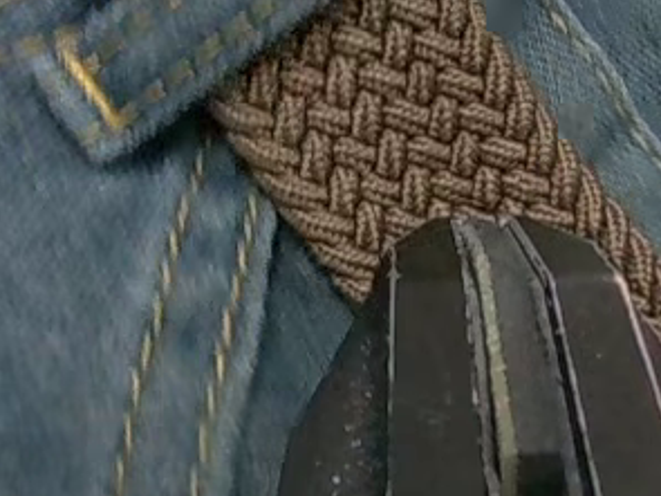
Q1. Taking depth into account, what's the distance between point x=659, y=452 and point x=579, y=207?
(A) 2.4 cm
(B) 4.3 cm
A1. B

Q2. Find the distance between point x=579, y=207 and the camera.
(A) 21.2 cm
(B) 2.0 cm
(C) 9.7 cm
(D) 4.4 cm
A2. C

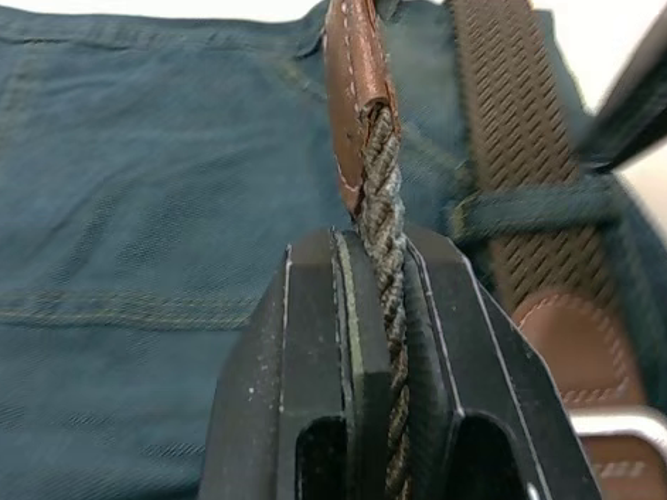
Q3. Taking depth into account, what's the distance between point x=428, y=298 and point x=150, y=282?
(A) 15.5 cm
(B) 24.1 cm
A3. A

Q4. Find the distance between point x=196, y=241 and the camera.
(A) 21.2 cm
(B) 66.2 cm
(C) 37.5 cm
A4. A

